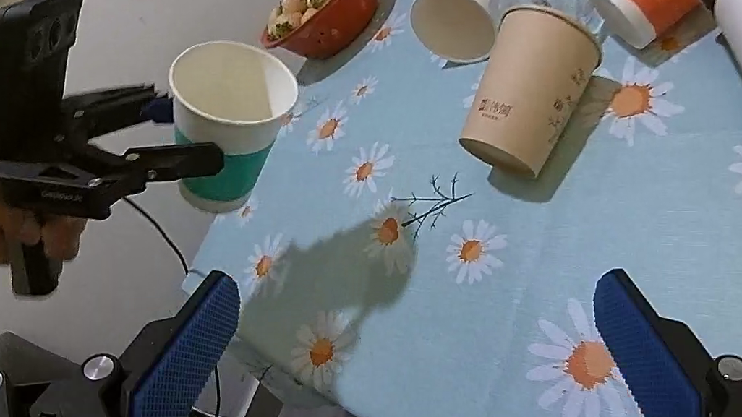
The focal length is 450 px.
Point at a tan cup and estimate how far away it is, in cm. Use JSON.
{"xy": [545, 57], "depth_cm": 23.5}
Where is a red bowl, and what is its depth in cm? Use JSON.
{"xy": [344, 18], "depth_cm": 51.8}
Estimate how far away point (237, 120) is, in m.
0.237
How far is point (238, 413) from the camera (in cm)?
82.3
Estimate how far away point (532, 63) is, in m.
0.236
